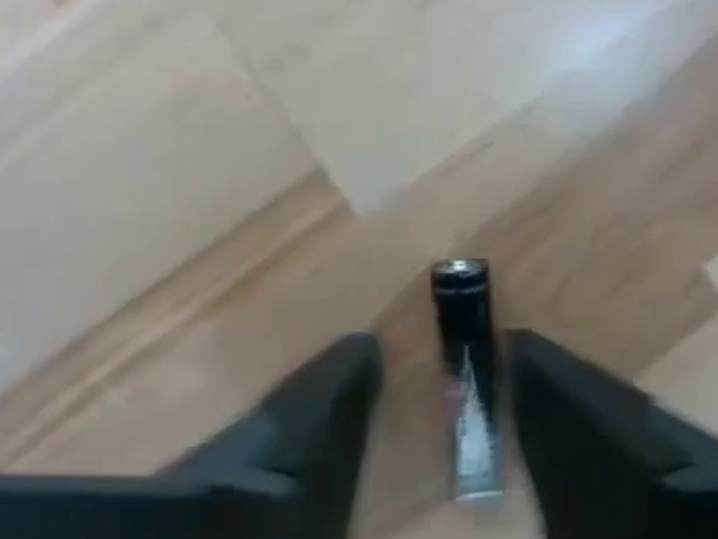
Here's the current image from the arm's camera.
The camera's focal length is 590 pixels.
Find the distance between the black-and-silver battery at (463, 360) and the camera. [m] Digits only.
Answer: 0.097
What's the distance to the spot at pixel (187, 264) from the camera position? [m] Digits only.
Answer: 0.096
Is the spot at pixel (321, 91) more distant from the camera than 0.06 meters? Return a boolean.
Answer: true
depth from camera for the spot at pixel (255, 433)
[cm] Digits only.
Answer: 6.7
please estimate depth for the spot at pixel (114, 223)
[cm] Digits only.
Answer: 9.5
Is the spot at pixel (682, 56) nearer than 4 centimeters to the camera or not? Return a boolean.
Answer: false
